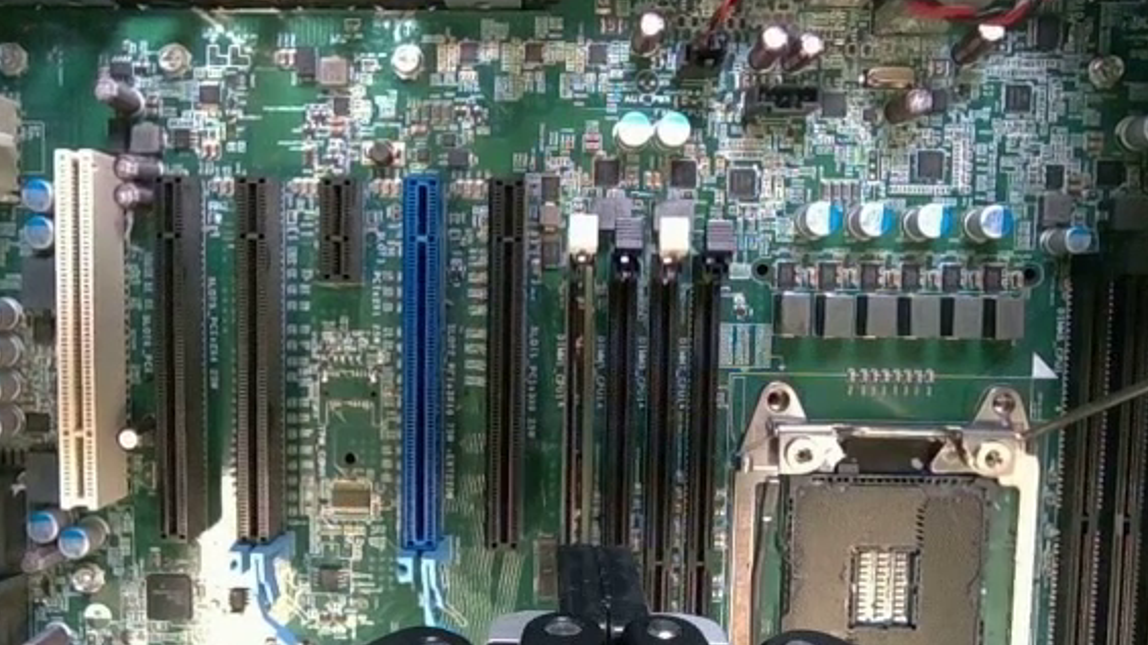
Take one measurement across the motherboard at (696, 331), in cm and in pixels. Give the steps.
Real size ≈ 26.7 cm
Edges: (16, 372), (1066, 310)
Size in pixels = √((1066 − 16)² + (372 − 310)²) = 1052 px
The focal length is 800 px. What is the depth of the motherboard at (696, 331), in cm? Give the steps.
Distance from the camera = focal length × real size ÷ size in pixels = 800 × 26.7 ÷ 1052 = 20.3 cm
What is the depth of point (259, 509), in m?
0.195
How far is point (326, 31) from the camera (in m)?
0.199
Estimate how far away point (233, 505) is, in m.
0.206
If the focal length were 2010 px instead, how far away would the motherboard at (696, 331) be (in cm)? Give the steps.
Distance from the camera = focal length × real size ÷ size in pixels = 2010 × 26.7 ÷ 1052 = 51.0 cm
